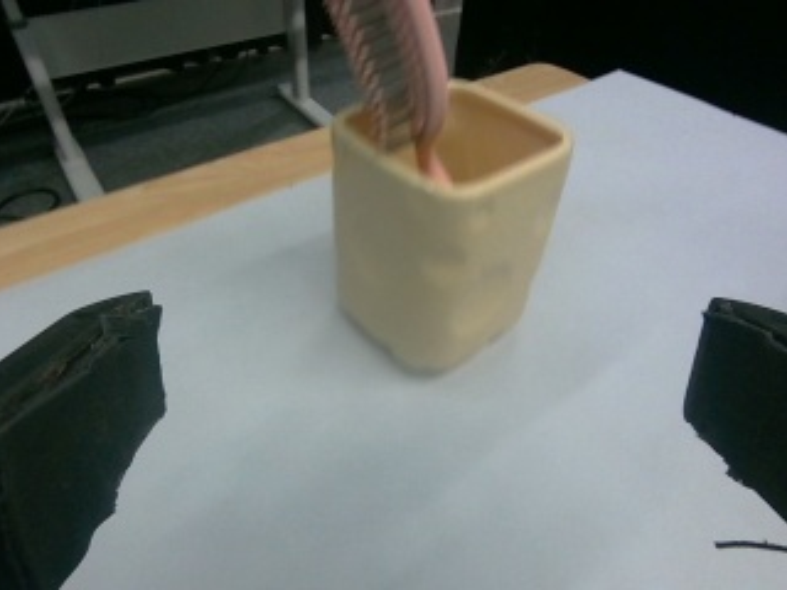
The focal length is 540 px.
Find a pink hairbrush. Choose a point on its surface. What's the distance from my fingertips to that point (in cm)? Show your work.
Where the fingertips would meet: pixel (419, 331), depth ≈ 11.4 cm
Pink hairbrush: pixel (387, 28), depth ≈ 17.8 cm
Ahead = object depth - fingertip depth = 17.8 - 11.4 = 6.4 cm
Right of the fingertips ≈ -0.5 cm
Down from the fingertips ≈ -9.7 cm
Straight-line distance = √(ahead² + right² + down²) = √(6.4² + (-0.5)² + (-9.7)²) = 11.6 cm
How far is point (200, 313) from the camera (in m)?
0.296
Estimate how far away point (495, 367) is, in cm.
27.5
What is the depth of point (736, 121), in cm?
48.1
